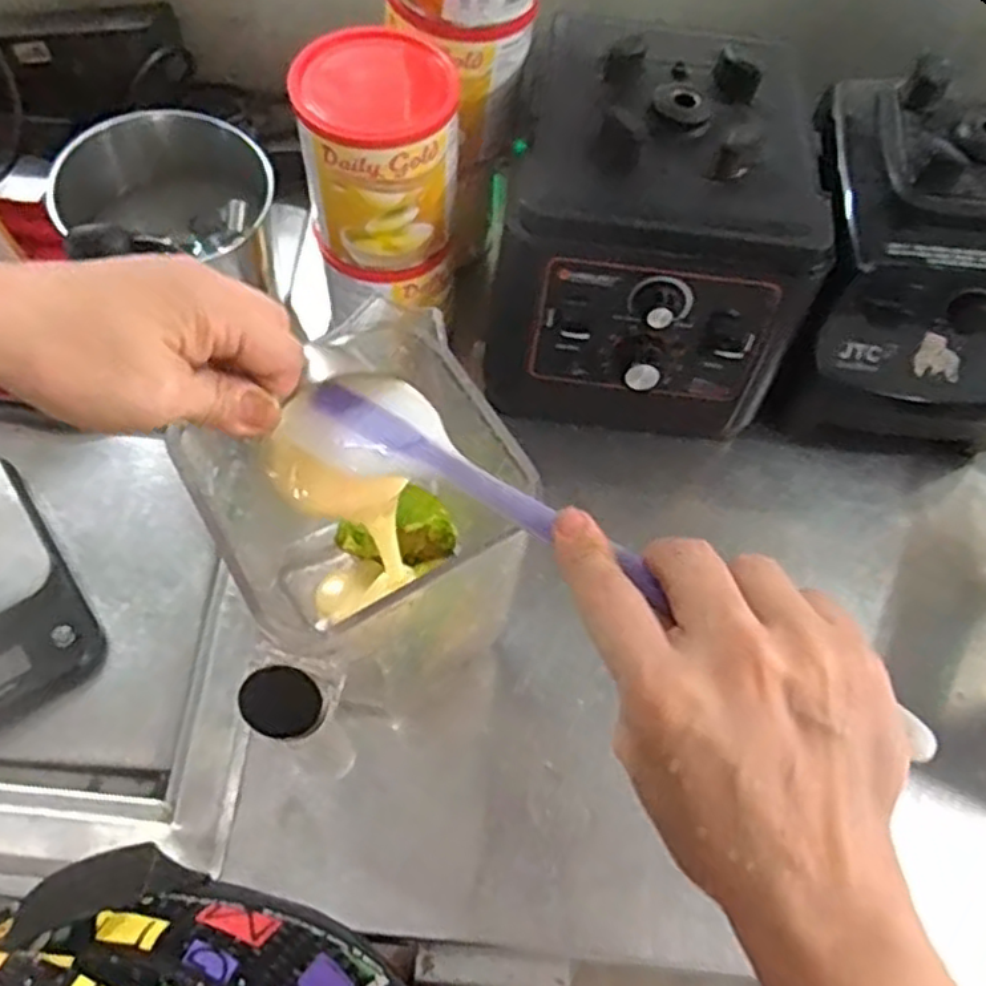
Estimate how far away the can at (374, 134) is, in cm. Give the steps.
Opposite edges: (369, 25), (371, 272)
Actual size ≈ 16.1 cm
Size in pixels = sqrt((371 - 369)^2 + (272 - 25)^2) = 247 px
Focal length ≈ 850 px
Depth = focal length * actual size / size in pixels = 850 * 16.1 / 247 = 55.4 cm
